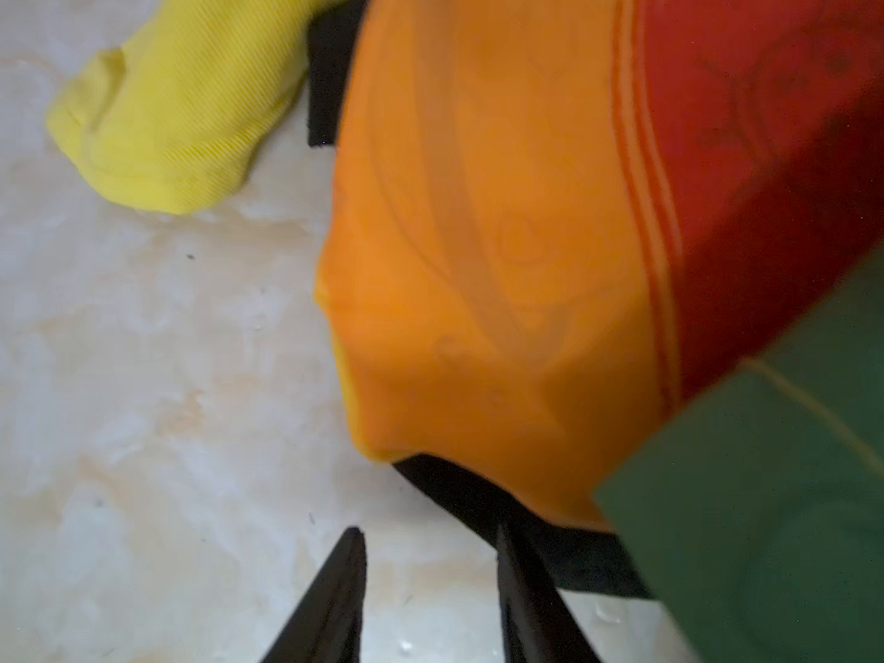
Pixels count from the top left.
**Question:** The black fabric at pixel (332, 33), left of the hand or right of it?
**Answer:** Left

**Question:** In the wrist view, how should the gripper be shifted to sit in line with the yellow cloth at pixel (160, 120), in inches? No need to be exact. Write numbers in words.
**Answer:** Left three inches / up three inches

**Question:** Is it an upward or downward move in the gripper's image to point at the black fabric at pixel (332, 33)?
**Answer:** Up

